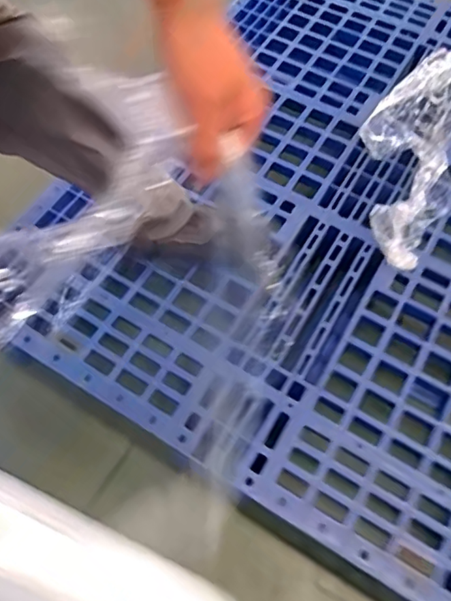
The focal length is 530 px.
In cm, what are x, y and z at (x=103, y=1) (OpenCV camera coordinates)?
(-50.2, -123.4, 211.3)

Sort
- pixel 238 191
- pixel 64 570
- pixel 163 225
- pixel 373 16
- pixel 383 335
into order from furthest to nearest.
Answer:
pixel 373 16, pixel 238 191, pixel 383 335, pixel 163 225, pixel 64 570

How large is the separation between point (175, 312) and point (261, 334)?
0.511 feet

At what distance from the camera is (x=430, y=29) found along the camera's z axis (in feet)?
4.324

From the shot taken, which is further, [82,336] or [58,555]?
[82,336]

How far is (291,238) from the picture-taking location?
1.000m

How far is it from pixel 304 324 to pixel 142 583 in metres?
0.465

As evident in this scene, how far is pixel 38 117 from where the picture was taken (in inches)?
23.43

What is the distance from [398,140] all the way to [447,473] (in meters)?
0.636

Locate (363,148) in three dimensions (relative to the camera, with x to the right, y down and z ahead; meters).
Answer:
(0.288, -0.318, 1.098)

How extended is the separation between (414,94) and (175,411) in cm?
85.6

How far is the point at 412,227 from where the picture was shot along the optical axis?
0.945 meters

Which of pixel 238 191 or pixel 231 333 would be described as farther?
pixel 238 191

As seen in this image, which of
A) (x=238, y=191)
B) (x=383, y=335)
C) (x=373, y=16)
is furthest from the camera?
(x=373, y=16)

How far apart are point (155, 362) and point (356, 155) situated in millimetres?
601

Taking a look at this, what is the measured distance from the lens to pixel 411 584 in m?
0.747

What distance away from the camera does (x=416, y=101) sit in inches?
45.12

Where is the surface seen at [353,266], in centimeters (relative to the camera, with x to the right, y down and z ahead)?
(23.7, -6.3, 98.5)

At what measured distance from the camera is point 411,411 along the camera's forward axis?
2.823ft

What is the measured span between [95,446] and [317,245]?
56.5cm

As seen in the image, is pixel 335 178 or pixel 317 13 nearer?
pixel 335 178

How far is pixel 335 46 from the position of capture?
1.270 m

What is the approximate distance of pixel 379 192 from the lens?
1.067m
